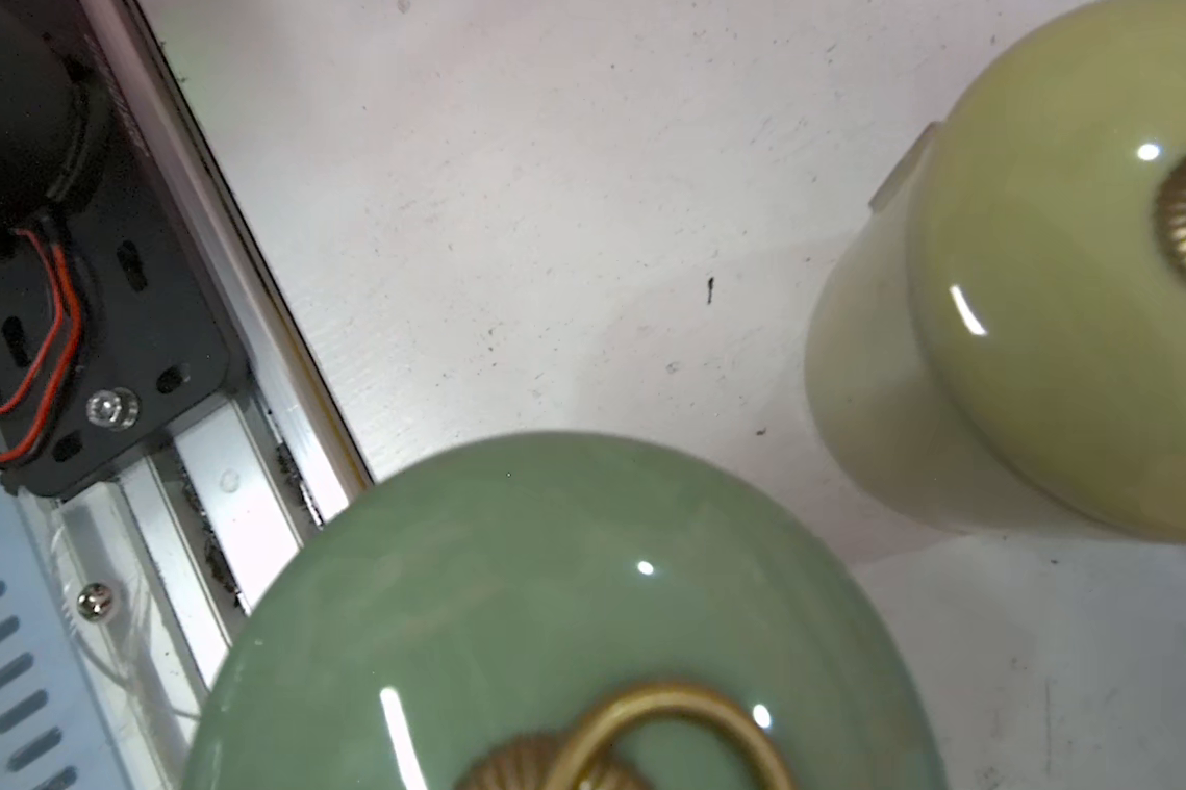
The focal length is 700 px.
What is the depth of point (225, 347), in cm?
19.8
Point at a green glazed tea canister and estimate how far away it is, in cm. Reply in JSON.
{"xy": [568, 783], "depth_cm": 5.7}
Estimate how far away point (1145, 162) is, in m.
0.094
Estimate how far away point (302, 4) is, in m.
0.221
